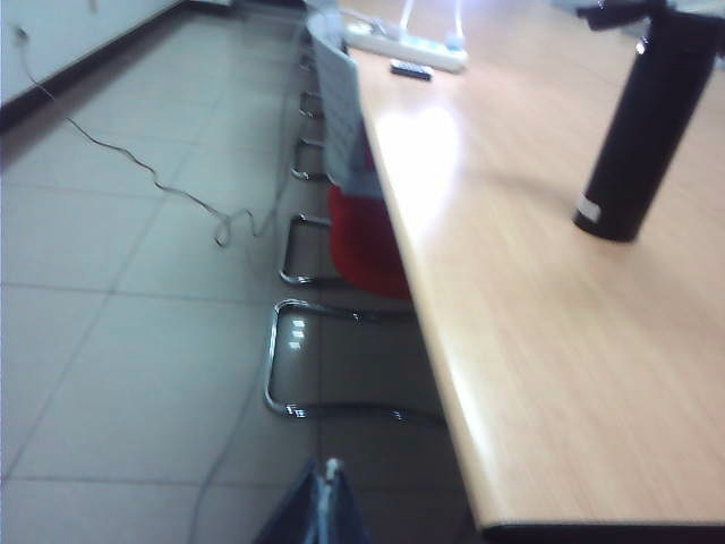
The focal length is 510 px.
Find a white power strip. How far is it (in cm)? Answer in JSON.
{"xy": [414, 50], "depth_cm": 113.6}
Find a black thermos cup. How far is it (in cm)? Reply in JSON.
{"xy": [677, 51], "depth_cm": 42.5}
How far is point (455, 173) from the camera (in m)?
0.614
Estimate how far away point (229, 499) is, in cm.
104.7
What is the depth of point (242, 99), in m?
3.160
